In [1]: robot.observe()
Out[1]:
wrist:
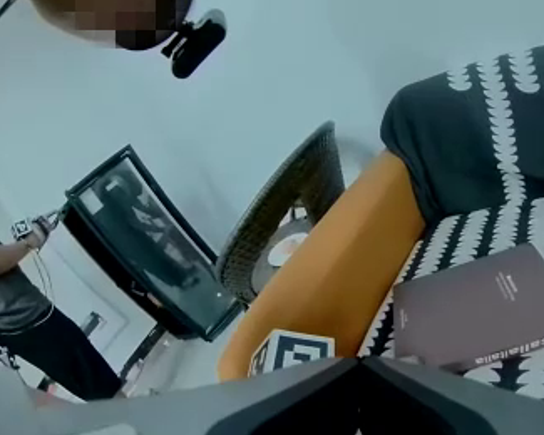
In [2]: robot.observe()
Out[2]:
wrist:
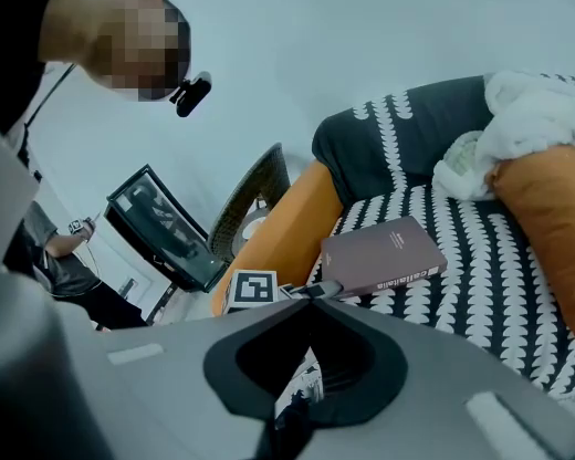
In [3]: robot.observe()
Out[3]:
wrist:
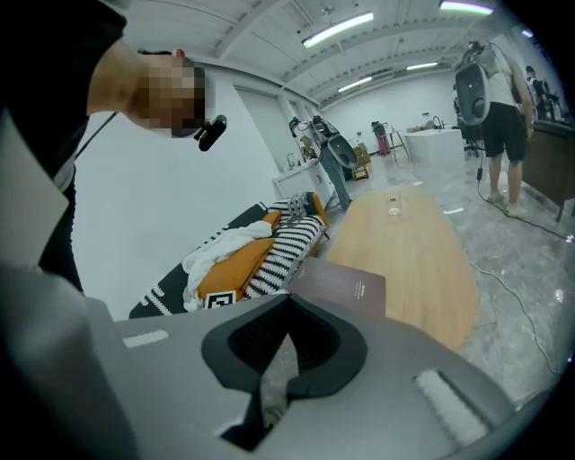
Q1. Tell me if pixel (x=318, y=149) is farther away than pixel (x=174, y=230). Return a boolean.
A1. true

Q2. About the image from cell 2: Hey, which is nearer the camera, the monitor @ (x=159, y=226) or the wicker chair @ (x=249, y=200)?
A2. wicker chair

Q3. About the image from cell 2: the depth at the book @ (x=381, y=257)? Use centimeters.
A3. 30

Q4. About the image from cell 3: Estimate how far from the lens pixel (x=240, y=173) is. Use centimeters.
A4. 135

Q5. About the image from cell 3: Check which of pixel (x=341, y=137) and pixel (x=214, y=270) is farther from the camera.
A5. pixel (x=341, y=137)

